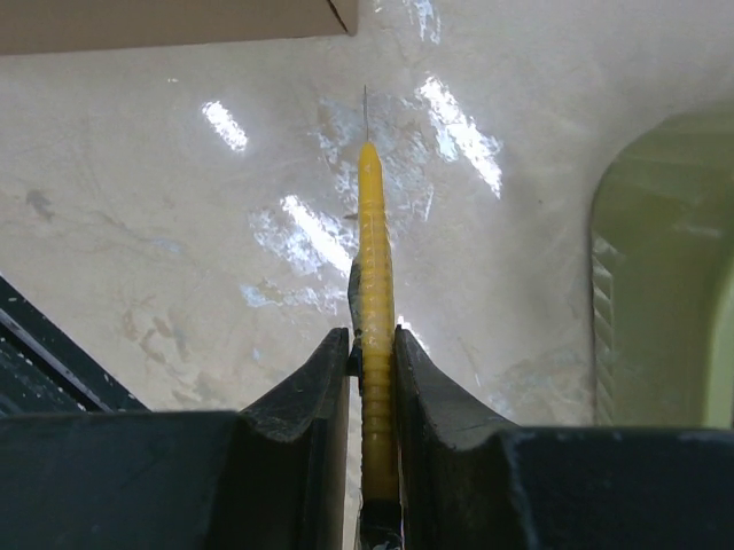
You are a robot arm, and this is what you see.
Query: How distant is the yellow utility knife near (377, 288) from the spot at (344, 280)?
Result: 18.7 cm or so.
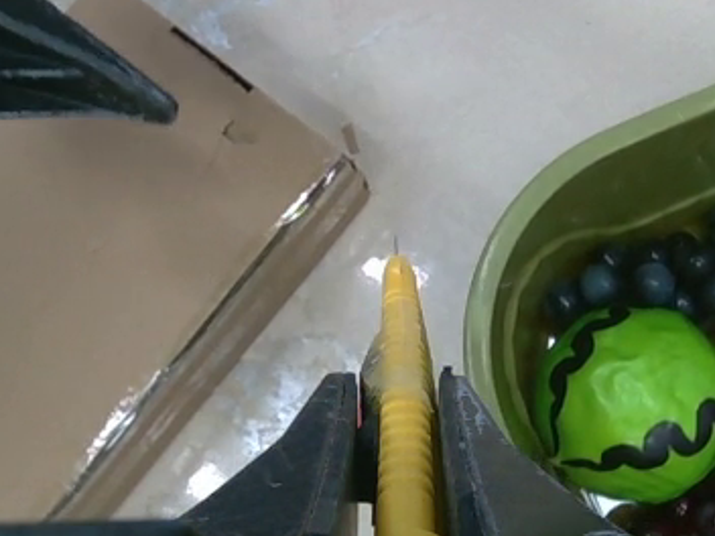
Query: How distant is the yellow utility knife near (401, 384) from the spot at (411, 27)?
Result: 36.9 cm or so.
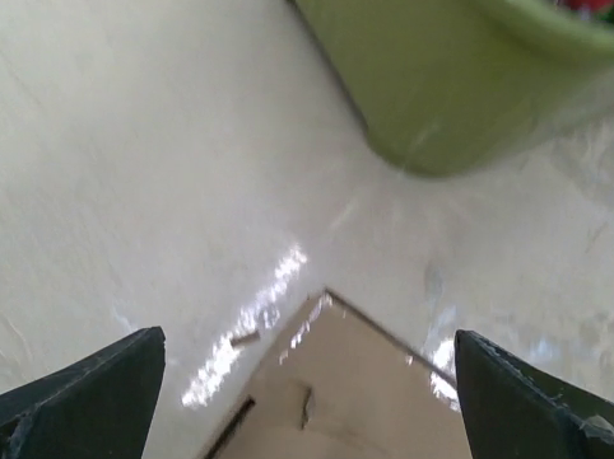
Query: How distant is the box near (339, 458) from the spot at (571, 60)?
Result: 19.9 cm or so.
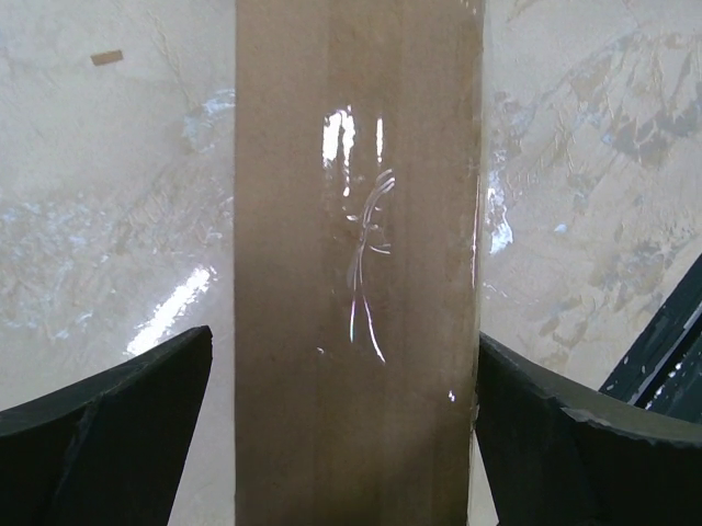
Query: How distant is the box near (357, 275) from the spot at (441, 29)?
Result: 6.3 cm or so.
